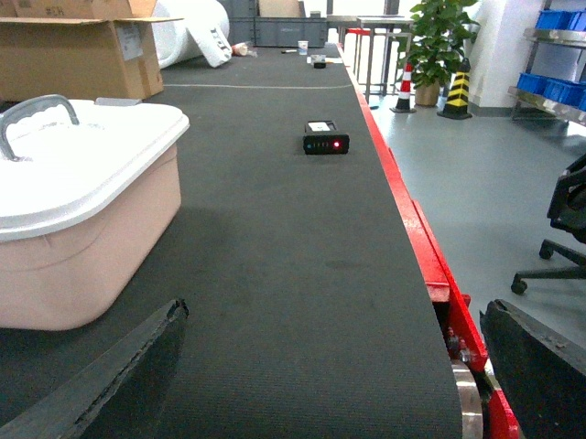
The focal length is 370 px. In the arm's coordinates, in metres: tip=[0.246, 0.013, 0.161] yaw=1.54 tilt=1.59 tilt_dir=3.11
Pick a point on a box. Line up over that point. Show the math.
Box: pixel (82, 247)
Where the gripper would land: below the picture
Gap right in the picture ≈ -0.205 m
Gap up in the picture ≈ 0.196 m
Picture right, in the arm's axes = (cos(yaw), sin(yaw)) = (cos(1.54), sin(1.54)) = (0.031, 1.000)
Picture up, in the arm's axes = (-sin(yaw), cos(yaw)) = (-1.000, 0.031)
Move = gap right * picture right + gap up * picture up = -0.205 * (0.031, 1.000) + 0.196 * (-1.000, 0.031) = (-0.202, -0.199) m
Target = tip + move = (0.246, 0.013) + (-0.202, -0.199) = (0.044, -0.186) m
Distance to move = sqrt((-0.202)^2 + (-0.199)^2) = 0.284 m
Already lined up (within 0.02 m)? 0.284 >= 0.02, so no
